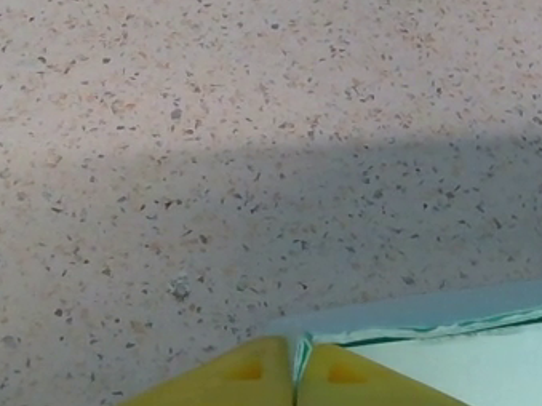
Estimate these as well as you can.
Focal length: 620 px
point (x=387, y=21) distance from lens:
28.0 centimeters
Distance (point (x=263, y=122), point (x=387, y=21)):
8.2 centimeters
point (x=103, y=238) z-depth:
22.4 centimeters
point (x=114, y=123) distance from point (x=434, y=269):
13.4 centimeters
camera depth of point (x=434, y=269):
23.1 centimeters
point (x=119, y=71) z distance from camera:
25.4 centimeters
estimated depth of point (x=114, y=123):
24.3 centimeters
distance from camera to point (x=263, y=122):
25.0 centimeters
